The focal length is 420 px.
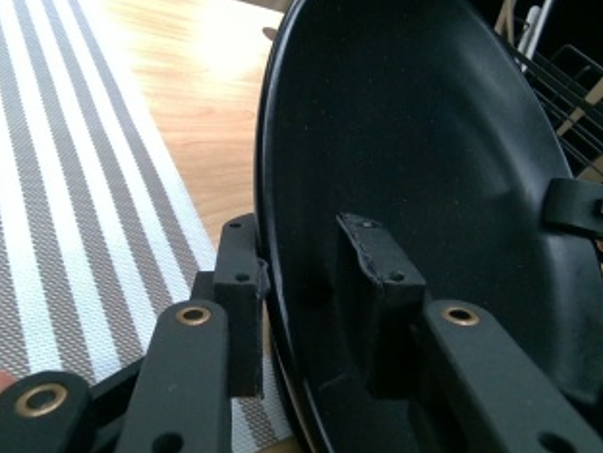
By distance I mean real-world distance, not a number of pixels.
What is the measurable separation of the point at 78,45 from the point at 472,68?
0.284 meters

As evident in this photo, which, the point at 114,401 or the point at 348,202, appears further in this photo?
the point at 348,202

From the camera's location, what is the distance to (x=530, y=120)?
23.2cm

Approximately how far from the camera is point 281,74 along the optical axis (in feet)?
0.397

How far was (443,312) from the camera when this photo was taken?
7.3 cm

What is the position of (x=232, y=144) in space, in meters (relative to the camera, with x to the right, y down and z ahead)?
(-0.054, -0.064, 0.326)

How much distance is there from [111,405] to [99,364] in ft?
0.416

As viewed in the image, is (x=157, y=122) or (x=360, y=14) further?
(x=157, y=122)

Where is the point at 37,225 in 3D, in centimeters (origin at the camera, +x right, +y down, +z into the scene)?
(-13.2, 0.0, 19.7)

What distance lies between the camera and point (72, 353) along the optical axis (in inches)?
6.61

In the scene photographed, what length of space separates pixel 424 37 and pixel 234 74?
24.2 cm

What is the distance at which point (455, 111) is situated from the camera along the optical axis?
0.215m

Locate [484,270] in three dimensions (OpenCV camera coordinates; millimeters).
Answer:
(82, 20, 199)

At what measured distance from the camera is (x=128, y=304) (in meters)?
0.195

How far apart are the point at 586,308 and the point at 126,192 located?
0.813 ft

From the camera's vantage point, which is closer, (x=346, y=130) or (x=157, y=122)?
(x=346, y=130)

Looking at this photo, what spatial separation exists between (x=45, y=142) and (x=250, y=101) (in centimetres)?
19.4

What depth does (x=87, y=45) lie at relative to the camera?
1.046 feet

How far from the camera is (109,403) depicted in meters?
0.061

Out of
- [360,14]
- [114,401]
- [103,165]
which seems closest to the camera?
[114,401]

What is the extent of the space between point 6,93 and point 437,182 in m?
0.257

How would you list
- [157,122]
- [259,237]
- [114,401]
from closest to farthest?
[114,401] < [259,237] < [157,122]

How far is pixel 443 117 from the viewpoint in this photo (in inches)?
8.29
